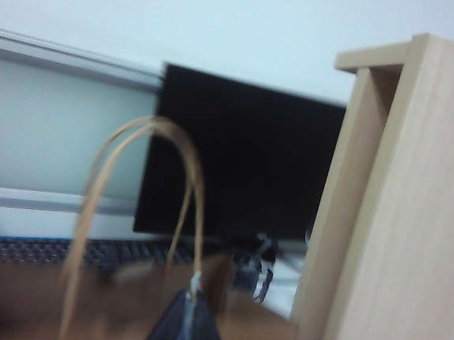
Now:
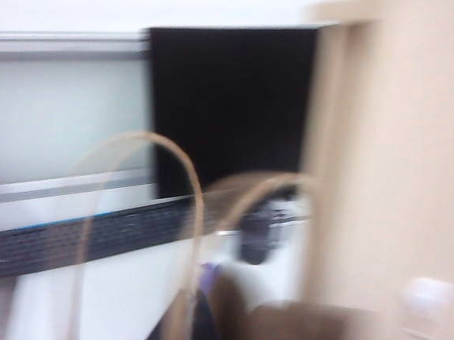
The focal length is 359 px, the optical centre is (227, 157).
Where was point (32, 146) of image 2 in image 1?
[23, 153]
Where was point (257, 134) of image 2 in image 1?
[253, 185]
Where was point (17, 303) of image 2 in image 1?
out of view
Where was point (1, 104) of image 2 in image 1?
[4, 104]
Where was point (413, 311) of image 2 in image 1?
out of view
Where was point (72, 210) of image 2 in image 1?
[45, 229]
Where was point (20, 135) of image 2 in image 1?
[14, 140]
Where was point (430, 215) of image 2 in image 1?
[449, 269]
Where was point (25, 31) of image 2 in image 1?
[50, 40]
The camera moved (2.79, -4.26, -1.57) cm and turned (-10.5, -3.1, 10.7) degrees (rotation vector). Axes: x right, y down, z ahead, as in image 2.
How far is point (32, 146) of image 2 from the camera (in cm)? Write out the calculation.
In image 1: (23, 153)
Lens distortion: small
With the camera's turn undone = (23, 153) rotated by (10.5, 3.1, -10.7) degrees = (43, 124)
Shift in y = 124 - 146 = -22 px
Pixels from centre = 124 - 157 = -33 px
Depth = (focal length × move down - pixels from centre × move ahead) / shift = (359 × (-4.26) - (-33) × (-1.57)) / (-22) = (-1529.34 - 51.81) / (-22) = -1581.15 / (-22) = 71.9 cm
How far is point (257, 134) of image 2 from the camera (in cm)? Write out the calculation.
In image 1: (253, 185)
Lens distortion: small
With the camera's turn undone = (253, 185) rotated by (10.5, 3.1, -10.7) degrees = (271, 112)
Shift in y = 112 - 134 = -22 px
Pixels from centre = 112 - 157 = -45 px
Depth = (focal length × move down - pixels from centre × move ahead) / shift = (359 × (-4.26) - (-45) × (-1.57)) / (-22) = (-1529.34 - 70.65) / (-22) = -1599.99 / (-22) = 72.7 cm
